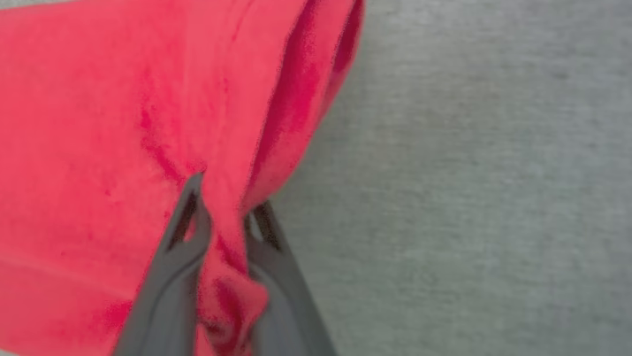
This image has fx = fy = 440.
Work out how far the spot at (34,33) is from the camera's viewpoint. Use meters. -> 0.150
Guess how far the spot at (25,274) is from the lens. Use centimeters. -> 16.2
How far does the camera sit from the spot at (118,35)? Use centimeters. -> 14.4
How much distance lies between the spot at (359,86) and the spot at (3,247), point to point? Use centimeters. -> 15.3
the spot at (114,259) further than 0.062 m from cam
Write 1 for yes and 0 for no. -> 1
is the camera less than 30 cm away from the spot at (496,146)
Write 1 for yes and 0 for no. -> 1
